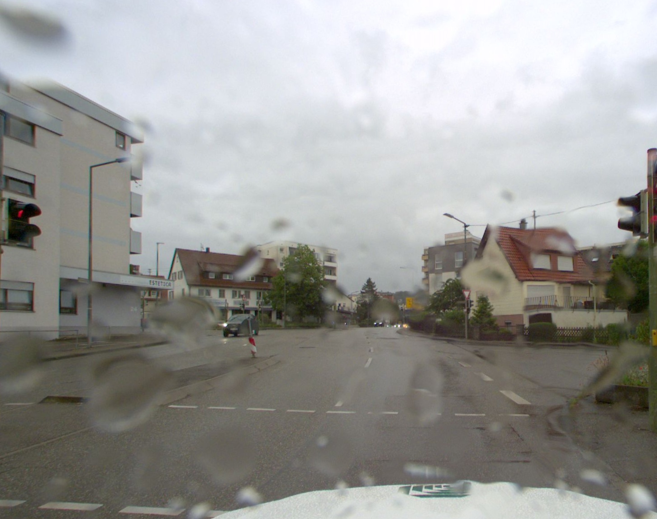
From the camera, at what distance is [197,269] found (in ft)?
259

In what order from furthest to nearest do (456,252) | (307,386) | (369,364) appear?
(456,252) > (369,364) > (307,386)

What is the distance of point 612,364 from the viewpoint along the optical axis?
22.2 feet

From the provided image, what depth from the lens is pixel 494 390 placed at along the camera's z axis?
8524mm

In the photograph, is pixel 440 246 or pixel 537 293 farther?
pixel 440 246

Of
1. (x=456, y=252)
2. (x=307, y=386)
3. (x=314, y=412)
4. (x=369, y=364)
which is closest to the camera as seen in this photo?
(x=314, y=412)

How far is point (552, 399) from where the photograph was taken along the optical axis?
23.7ft

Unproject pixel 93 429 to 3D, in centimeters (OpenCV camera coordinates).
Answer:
(-308, 231, 657)

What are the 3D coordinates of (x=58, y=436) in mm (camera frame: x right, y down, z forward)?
(-3320, 2257, 6233)

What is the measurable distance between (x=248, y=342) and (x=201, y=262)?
67.9 metres

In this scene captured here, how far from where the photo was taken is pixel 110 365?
50.9ft

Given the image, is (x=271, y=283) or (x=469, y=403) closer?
(x=469, y=403)

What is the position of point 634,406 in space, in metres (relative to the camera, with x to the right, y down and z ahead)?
(4.58, 2.13, 5.61)

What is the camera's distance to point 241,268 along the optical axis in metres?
83.4

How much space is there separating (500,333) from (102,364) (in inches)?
921

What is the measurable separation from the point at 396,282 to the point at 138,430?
56630 millimetres

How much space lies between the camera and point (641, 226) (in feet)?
16.5

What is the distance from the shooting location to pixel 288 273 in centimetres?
7533

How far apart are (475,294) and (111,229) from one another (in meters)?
27.5

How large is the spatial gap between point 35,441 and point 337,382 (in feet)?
18.9

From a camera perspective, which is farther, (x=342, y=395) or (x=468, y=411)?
(x=342, y=395)

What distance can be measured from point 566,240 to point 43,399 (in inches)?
1470

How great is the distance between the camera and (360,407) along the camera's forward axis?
290 inches
